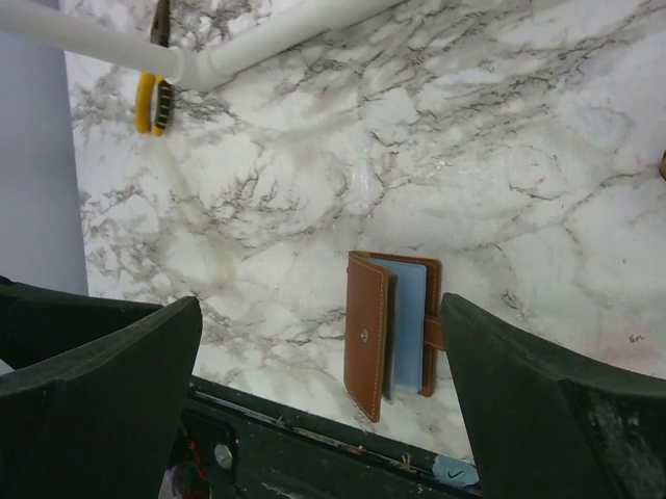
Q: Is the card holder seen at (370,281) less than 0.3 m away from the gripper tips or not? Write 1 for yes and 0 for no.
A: 1
